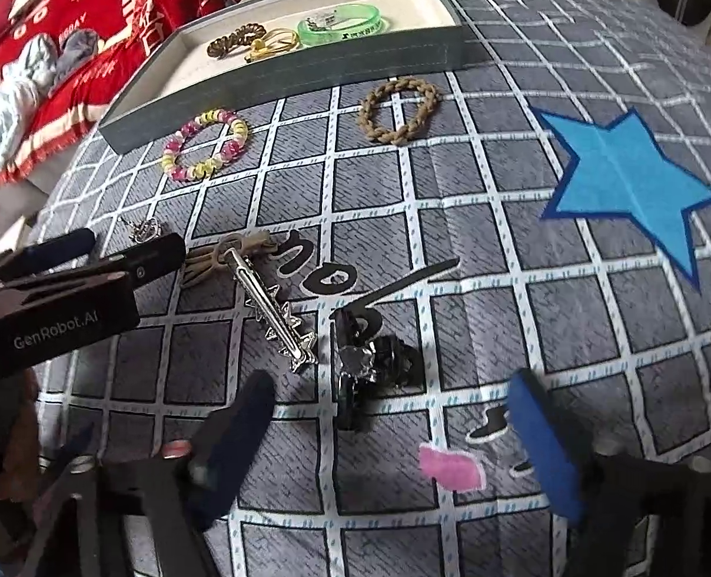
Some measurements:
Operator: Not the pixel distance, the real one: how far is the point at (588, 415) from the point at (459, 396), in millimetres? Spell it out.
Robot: Forty-nine millimetres.
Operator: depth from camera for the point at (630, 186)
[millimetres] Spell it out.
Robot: One hundred forty-two millimetres.
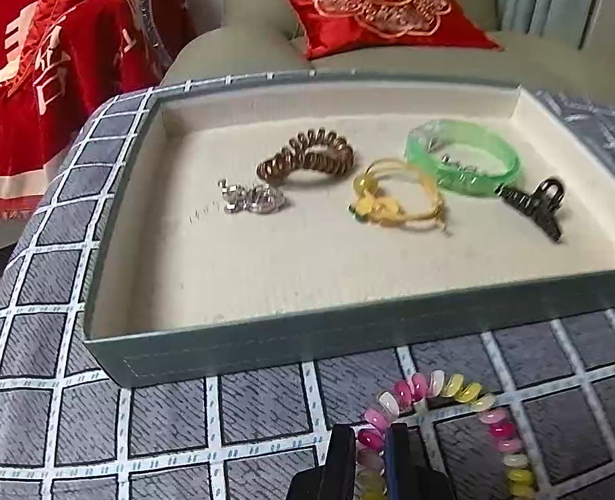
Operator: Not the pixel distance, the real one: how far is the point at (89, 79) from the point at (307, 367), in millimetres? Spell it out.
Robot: Seven hundred forty-three millimetres.
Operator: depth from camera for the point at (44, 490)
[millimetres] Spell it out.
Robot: One hundred twenty-two millimetres.
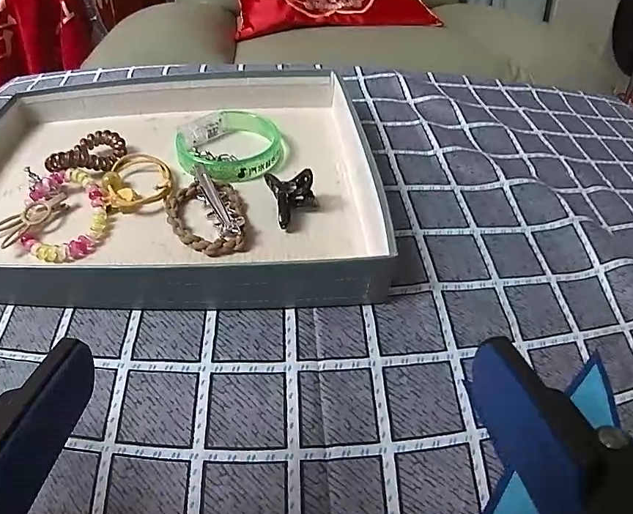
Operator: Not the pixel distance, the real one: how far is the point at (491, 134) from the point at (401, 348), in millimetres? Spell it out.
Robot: Two hundred thirty-one millimetres.
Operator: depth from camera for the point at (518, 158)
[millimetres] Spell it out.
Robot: Three hundred thirty-four millimetres.
